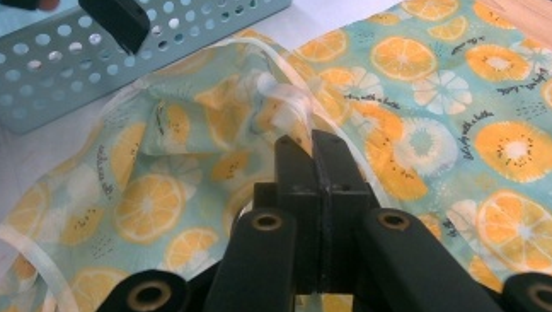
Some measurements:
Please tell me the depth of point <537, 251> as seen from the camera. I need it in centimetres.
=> Around 20.7 cm.
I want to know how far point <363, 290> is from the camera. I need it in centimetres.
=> It's 7.6 cm away.
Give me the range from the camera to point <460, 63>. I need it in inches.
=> 11.2 in.
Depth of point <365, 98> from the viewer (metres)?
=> It's roughly 0.279 m from the lens.
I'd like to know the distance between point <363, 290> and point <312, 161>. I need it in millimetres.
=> I'd say 36 mm.
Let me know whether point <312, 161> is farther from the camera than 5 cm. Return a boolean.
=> true
